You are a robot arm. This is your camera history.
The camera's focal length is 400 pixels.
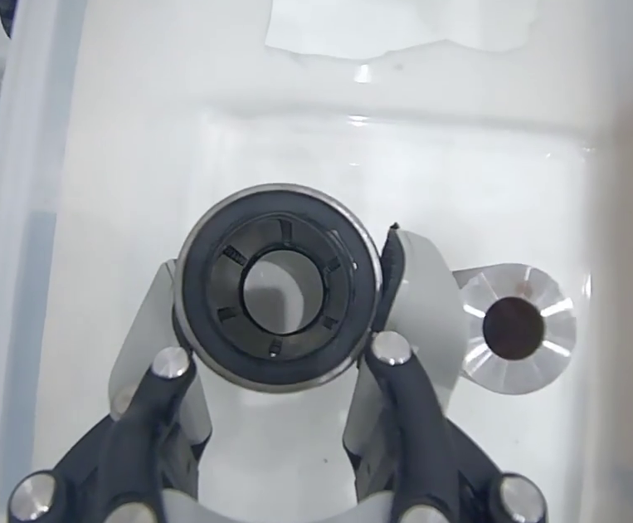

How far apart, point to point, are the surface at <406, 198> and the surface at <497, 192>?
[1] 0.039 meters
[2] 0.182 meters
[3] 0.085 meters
1
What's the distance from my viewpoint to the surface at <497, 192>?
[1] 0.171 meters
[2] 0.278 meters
1
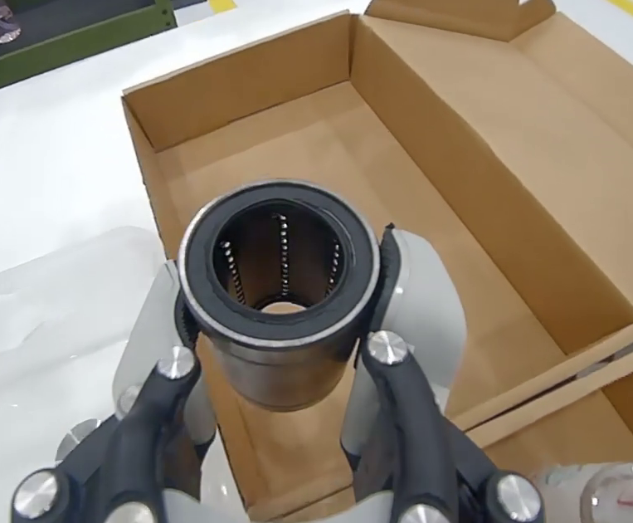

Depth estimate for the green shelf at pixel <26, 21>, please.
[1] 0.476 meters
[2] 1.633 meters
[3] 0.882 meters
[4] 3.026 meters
3
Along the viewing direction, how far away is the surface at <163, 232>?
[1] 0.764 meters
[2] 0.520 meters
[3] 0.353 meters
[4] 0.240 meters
4
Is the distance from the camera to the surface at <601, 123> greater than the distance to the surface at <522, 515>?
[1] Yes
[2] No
1
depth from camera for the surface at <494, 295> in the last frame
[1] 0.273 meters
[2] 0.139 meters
1
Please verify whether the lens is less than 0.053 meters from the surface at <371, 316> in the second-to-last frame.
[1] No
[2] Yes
1
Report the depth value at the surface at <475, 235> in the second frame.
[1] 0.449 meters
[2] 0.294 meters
2
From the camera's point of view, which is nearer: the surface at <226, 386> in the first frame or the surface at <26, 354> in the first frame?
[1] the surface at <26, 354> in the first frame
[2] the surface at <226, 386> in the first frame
1
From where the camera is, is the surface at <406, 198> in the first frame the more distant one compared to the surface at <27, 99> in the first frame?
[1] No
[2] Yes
2
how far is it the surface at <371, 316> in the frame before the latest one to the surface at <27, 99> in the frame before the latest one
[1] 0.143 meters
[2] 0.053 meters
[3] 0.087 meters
3
